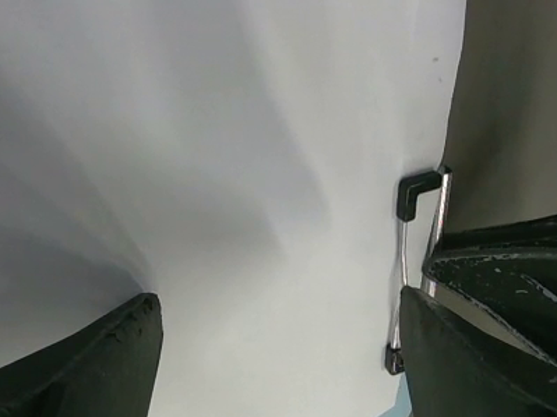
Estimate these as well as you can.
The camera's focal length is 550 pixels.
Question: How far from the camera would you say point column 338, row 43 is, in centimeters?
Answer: 15.2 cm

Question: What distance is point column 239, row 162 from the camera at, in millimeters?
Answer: 146 mm

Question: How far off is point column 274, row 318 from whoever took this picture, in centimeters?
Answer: 18.2 cm

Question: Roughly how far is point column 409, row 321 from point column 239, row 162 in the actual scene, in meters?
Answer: 0.060 m

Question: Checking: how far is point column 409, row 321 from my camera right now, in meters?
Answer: 0.135 m

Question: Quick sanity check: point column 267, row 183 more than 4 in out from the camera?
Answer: yes

